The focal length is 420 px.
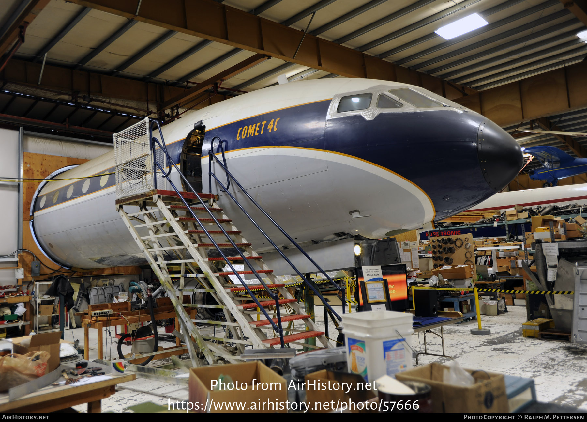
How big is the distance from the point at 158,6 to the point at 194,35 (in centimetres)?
98

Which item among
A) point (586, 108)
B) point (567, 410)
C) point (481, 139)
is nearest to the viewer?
point (567, 410)

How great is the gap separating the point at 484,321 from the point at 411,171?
7.37 metres

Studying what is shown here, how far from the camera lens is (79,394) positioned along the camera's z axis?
3.27 m

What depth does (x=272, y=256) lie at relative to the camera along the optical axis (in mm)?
7246

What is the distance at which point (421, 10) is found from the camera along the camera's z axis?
1131 centimetres

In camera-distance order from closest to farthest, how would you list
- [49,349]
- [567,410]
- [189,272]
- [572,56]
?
[567,410], [49,349], [189,272], [572,56]

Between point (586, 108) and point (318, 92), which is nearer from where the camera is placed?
point (318, 92)

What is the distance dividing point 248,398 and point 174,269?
11.0m

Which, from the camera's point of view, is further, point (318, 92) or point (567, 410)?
point (318, 92)

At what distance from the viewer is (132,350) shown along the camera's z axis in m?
8.04

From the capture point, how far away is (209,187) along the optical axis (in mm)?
7332

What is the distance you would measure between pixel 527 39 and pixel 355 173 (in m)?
10.9

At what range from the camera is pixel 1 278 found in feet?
44.9

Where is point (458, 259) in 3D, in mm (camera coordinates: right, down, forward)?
(5547, 1649, 14102)

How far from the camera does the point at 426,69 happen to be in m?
15.1

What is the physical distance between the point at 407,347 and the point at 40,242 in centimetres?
1450

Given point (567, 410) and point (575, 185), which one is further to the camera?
point (575, 185)

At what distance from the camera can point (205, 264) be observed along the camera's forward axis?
599 centimetres

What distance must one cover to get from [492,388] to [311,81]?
6050 millimetres

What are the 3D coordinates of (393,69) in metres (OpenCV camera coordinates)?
(3.43, -4.87, 14.39)

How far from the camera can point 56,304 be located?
512 inches

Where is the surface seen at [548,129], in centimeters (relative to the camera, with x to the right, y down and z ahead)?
(1307, -418, 2142)
